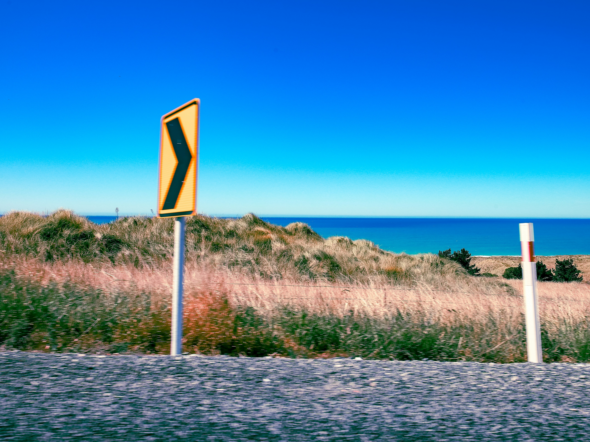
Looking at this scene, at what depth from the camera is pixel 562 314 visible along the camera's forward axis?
595cm

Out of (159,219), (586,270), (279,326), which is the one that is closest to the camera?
(279,326)

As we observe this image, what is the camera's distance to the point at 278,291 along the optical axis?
7023mm

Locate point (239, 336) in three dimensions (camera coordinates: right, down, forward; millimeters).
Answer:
(-649, 1365, 4551)

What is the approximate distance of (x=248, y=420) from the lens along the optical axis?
85.8 inches

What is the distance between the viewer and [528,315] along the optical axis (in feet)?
13.3

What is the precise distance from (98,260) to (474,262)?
33.3 m

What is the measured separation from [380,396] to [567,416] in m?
1.11

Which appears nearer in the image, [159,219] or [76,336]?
[76,336]

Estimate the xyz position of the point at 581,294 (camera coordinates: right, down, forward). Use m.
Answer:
(8.43, 2.16, 11.27)

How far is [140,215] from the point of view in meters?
17.6

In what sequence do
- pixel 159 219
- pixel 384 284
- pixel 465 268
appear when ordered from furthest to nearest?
1. pixel 465 268
2. pixel 159 219
3. pixel 384 284

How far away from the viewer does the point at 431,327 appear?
16.7ft

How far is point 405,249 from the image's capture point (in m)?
53.1

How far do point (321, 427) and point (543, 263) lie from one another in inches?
1574

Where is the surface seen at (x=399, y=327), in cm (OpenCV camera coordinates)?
(135, 139, 501)

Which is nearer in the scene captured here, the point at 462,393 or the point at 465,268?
the point at 462,393

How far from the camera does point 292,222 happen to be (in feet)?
81.1

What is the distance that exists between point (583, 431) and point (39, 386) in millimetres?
3325

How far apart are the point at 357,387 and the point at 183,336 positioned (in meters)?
2.51

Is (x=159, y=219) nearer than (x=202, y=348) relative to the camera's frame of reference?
No

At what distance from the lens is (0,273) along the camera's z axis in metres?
6.39

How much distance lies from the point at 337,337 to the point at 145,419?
2870 millimetres
